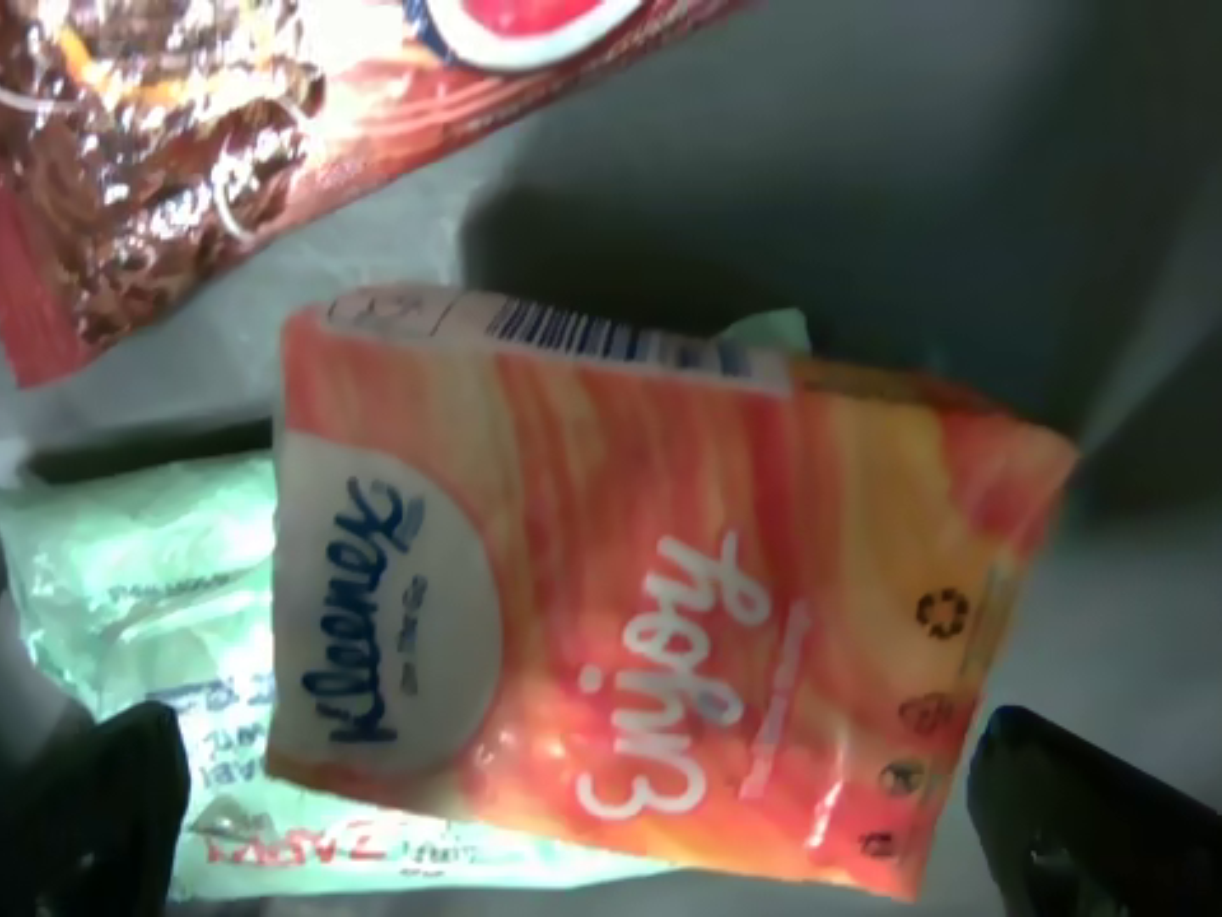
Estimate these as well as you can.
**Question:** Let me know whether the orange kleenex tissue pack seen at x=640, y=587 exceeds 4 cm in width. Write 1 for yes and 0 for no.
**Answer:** 1

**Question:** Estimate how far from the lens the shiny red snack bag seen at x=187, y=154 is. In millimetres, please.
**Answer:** 95 mm.

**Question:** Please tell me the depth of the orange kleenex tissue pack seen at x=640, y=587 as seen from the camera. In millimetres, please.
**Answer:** Around 77 mm.

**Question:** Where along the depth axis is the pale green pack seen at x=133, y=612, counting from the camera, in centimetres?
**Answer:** Roughly 12.3 cm from the viewpoint.

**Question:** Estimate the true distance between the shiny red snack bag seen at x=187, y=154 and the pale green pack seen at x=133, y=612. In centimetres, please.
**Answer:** It's about 6.8 cm.

